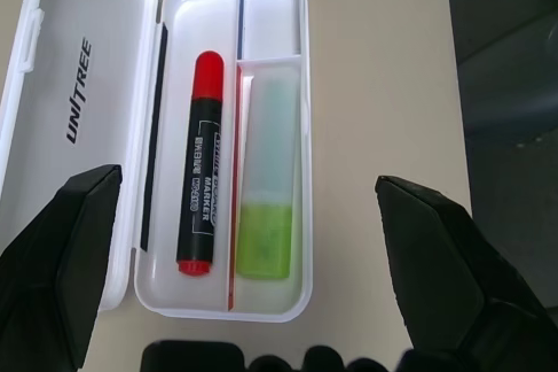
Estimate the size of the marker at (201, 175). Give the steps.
Physical size ≈ 12.4 cm
Edge pixels: (192, 276), (213, 52)
Size in pixels = √((213 - 192)² + (276 - 52)²) = 225 px
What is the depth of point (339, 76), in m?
0.25
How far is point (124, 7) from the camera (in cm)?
25.0
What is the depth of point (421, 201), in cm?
9.6
